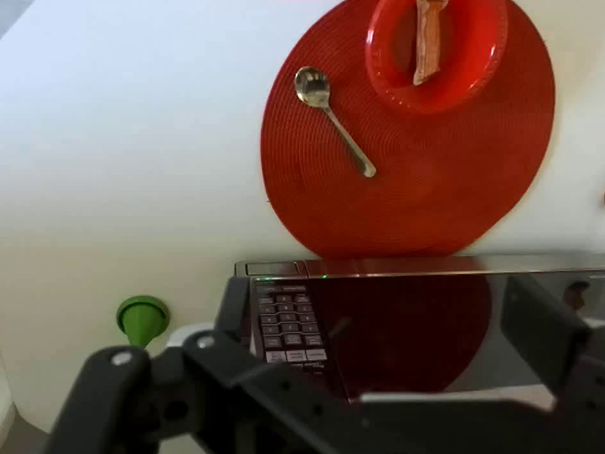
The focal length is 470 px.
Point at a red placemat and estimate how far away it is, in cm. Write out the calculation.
Position in the image: (457, 158)
Endpoints: (261, 128), (551, 128)
Apparent size = 551 - 261 = 290 px
Actual size ~ 36.2 cm
Depth = focal length * actual size / apparent size = 470 * 36.2 / 290 = 58.7 cm
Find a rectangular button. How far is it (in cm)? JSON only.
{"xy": [297, 355], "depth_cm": 45.5}
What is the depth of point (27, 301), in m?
0.62
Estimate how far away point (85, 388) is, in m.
0.10
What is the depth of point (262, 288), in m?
0.55
